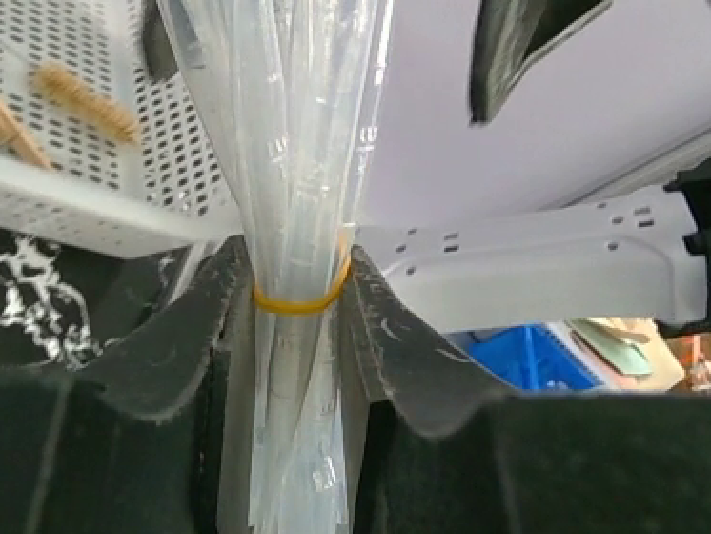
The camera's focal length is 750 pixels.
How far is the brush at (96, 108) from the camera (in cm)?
55.3
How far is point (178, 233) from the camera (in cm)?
42.6
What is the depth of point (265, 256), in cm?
12.0
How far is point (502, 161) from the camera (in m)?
0.762
